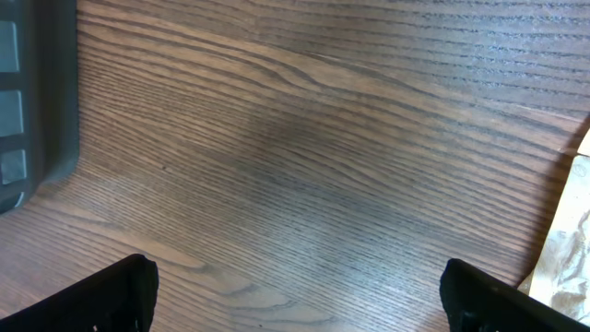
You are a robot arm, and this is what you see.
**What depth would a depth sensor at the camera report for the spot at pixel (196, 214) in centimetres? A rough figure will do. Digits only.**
22

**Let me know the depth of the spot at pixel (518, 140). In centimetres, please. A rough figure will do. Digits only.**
15

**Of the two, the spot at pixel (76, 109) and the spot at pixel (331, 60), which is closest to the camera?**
spot at pixel (331, 60)

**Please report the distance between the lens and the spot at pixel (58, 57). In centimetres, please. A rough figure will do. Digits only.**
20

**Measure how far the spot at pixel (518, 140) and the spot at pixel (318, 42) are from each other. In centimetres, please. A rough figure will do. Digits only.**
11

